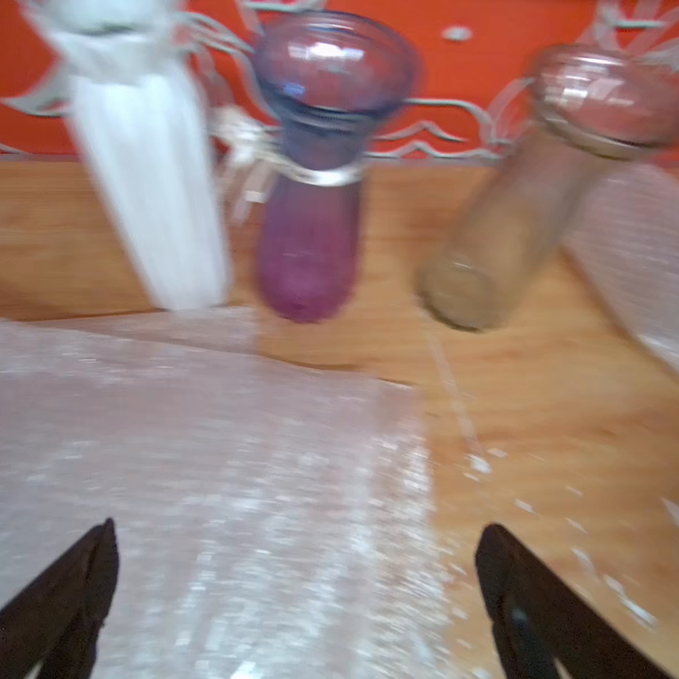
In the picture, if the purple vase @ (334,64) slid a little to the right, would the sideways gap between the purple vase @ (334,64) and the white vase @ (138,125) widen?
yes

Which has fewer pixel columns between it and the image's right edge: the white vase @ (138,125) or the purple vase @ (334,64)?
the purple vase

